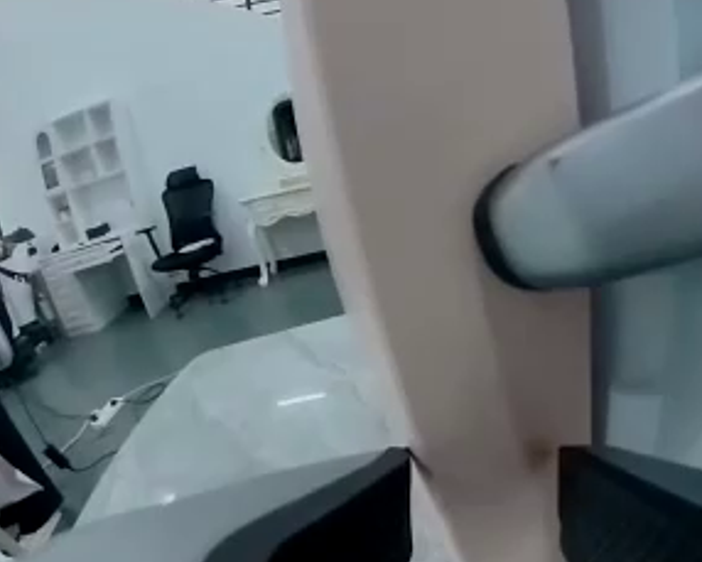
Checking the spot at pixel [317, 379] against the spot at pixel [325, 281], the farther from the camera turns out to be the spot at pixel [325, 281].
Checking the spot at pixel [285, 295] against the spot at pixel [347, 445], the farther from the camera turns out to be the spot at pixel [285, 295].
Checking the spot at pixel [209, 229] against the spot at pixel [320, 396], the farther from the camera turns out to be the spot at pixel [209, 229].
